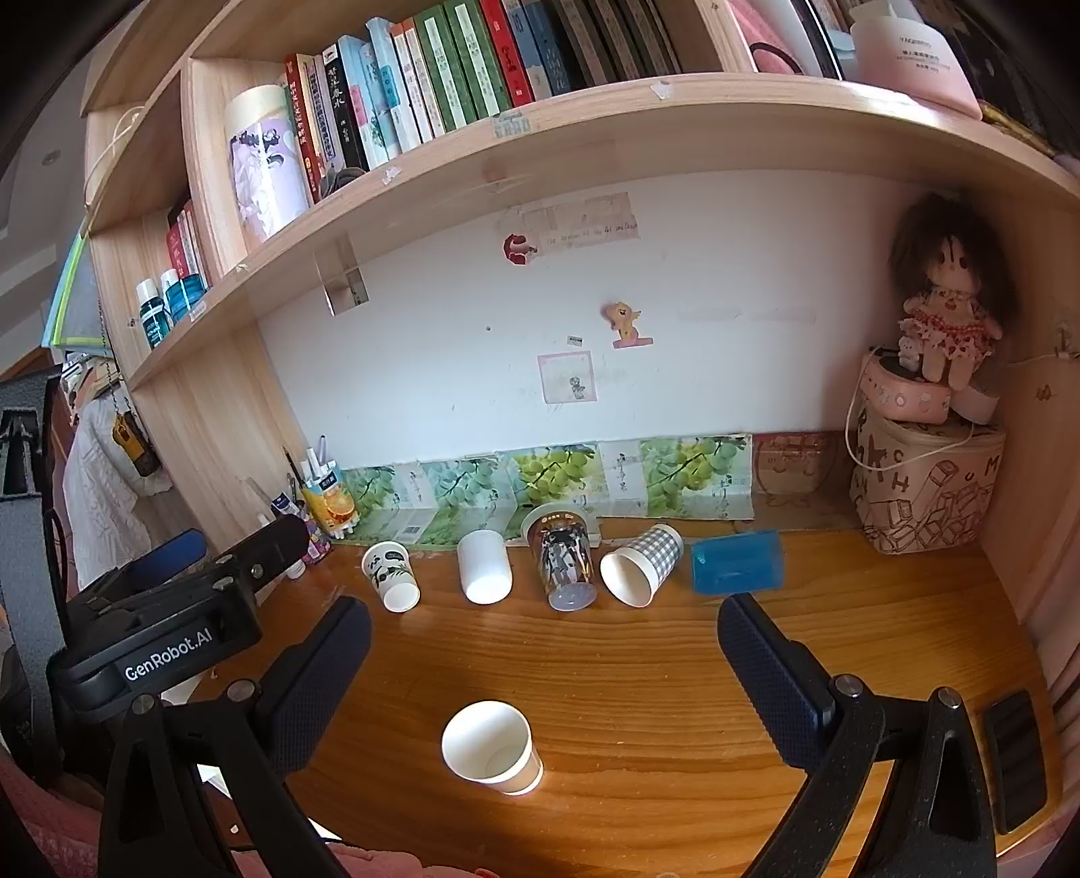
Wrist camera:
**Question:** If the plain white cup at 481,550 and the blue cup at 744,562 got mixed up and traded places, where would the plain white cup at 481,550 sit relative to the blue cup at 744,562 afterward, left or right?
**Answer:** Right

**Question:** To crop this photo so the white paper cup at 384,565 stays in but the blue cup at 744,562 is cut off, which side should I trim from, left or right?
**Answer:** Right

